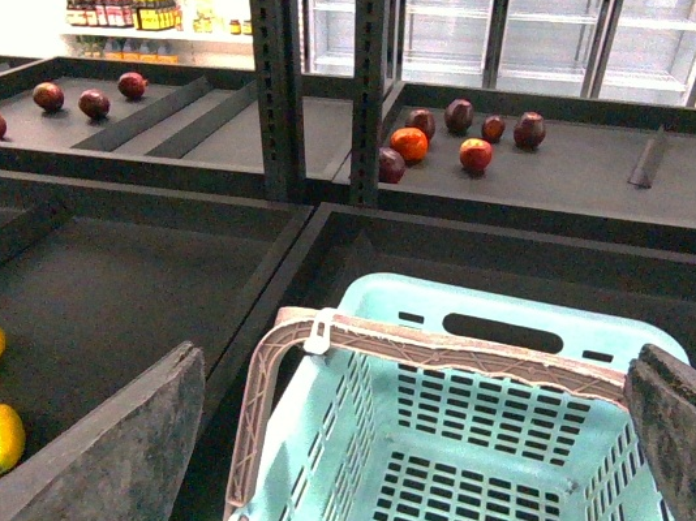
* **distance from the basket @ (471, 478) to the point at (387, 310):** 7.9 inches
